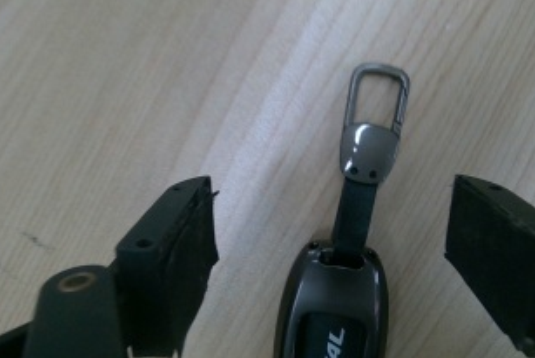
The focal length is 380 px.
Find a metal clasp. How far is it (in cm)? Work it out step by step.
Location: (368, 144)
Edges: (362, 182), (383, 65)
Apparent size = √((383 - 362)² + (182 - 65)²) = 119 px
Real size ≈ 4.3 cm
Distance = focal length × real size / apparent size = 380 × 4.3 / 119 = 13.7 cm
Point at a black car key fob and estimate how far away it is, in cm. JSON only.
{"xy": [333, 313], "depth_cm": 13.3}
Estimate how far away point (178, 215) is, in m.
0.08
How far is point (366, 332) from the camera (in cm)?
13.2
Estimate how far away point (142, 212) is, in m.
0.16
